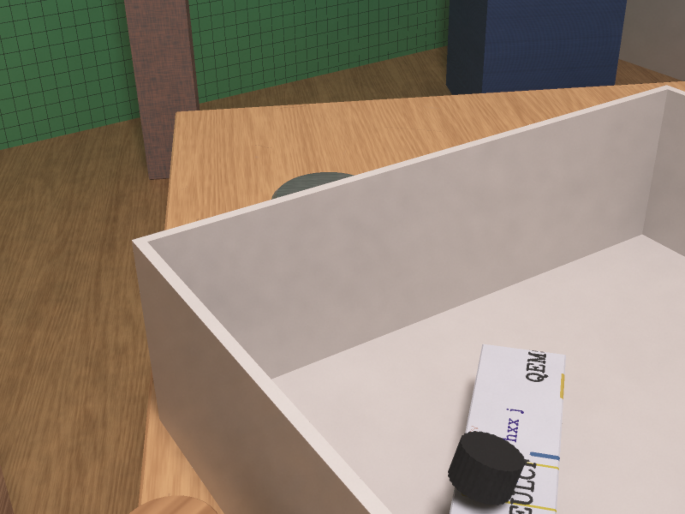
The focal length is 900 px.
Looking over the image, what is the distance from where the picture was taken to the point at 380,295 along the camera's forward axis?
571mm

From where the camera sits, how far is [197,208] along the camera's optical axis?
752mm

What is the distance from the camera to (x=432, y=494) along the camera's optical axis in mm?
467

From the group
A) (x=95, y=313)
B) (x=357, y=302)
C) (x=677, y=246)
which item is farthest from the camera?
(x=95, y=313)

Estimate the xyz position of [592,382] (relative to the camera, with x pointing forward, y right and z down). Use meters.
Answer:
(0.543, 0.150, 0.075)

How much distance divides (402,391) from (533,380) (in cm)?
8.6

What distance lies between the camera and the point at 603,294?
626mm

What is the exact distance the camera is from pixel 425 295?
1.948ft

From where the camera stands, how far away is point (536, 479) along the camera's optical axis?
42.4 centimetres

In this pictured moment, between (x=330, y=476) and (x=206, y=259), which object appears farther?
(x=206, y=259)

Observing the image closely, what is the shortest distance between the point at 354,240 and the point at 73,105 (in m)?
2.488

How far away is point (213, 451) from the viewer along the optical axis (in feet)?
1.461

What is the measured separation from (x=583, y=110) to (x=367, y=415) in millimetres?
253

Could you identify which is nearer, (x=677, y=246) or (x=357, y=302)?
(x=357, y=302)

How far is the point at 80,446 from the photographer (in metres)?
1.626

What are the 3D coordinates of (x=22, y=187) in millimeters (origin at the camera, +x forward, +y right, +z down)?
(2540, -898, -196)

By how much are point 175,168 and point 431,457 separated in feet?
1.405
